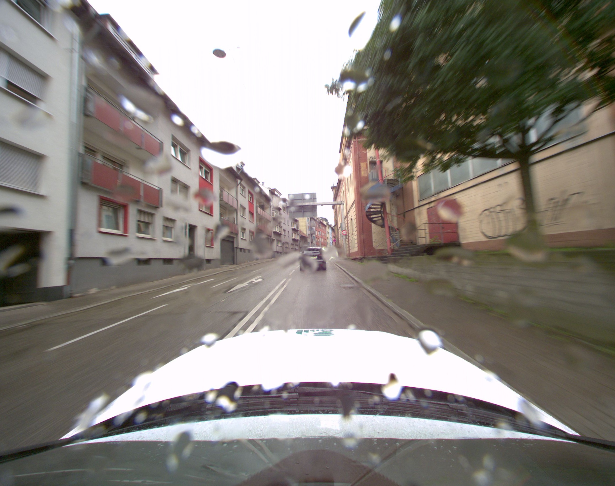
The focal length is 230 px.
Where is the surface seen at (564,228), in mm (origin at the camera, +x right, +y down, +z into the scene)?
(9339, -463, 8491)

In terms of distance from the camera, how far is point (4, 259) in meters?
8.20

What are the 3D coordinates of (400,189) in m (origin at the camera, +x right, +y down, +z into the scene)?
(6.34, -3.68, 16.52)

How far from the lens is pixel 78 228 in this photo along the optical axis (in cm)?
872

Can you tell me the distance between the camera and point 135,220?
11626 mm

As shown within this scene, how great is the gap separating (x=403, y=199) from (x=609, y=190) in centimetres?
1169

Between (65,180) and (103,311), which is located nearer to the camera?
(103,311)

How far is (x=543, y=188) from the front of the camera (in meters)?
9.11

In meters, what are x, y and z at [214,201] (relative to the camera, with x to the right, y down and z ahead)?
(-8.80, -3.61, 20.89)

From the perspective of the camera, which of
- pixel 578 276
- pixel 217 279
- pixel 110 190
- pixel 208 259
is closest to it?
pixel 578 276

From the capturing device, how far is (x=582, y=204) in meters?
8.00

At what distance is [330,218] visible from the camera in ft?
88.9

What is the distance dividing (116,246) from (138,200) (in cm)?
249

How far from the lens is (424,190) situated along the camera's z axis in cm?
1624

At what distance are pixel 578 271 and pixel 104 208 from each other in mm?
15015

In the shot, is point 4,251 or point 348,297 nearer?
point 348,297

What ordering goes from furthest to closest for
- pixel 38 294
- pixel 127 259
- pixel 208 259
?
pixel 208 259 > pixel 127 259 > pixel 38 294

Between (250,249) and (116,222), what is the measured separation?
20.5 metres

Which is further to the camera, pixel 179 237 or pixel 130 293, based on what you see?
pixel 179 237

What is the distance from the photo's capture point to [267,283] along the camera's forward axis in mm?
10459

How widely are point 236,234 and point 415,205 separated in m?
18.4

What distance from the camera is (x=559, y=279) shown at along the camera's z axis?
3399mm

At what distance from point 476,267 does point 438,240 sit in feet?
35.1
